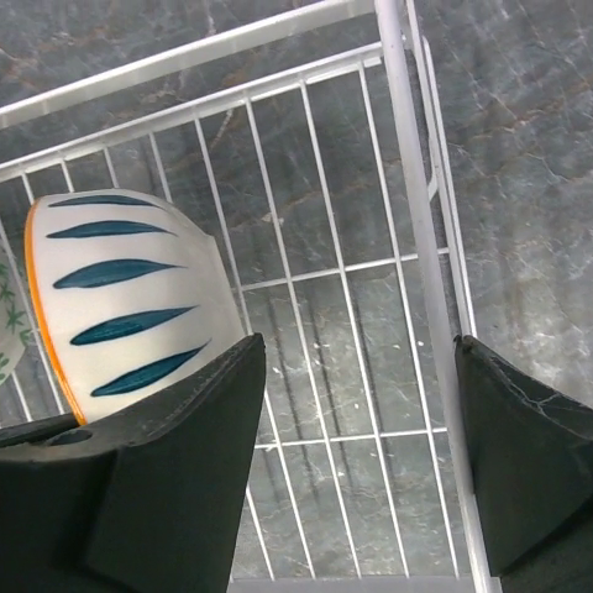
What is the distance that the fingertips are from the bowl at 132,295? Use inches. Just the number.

2.7

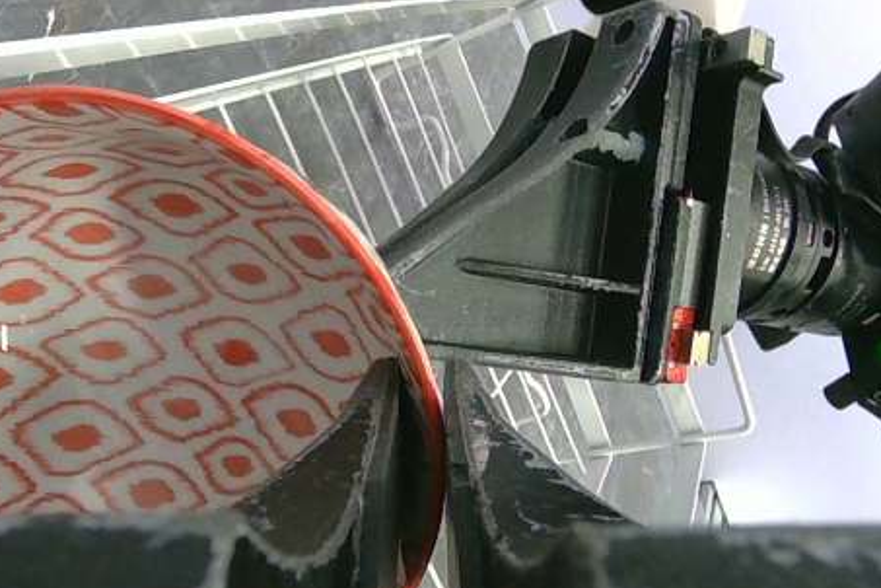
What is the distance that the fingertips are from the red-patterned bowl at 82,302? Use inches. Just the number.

3.0

